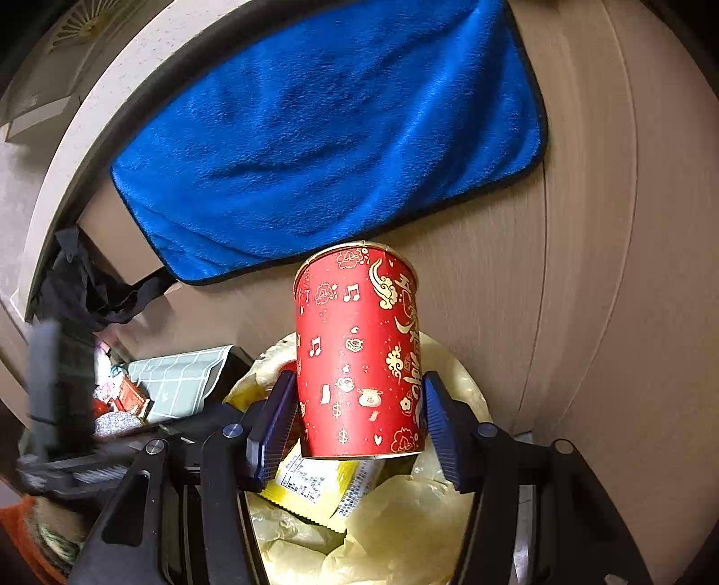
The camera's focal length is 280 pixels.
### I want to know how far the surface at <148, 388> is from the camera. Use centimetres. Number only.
30.2

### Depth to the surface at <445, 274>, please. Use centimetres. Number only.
23.3

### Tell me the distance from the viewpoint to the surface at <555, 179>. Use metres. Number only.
0.164

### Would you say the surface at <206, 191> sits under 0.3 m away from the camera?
Yes

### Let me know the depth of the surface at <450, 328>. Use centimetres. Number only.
27.3

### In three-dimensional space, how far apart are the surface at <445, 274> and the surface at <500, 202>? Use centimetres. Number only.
8.0

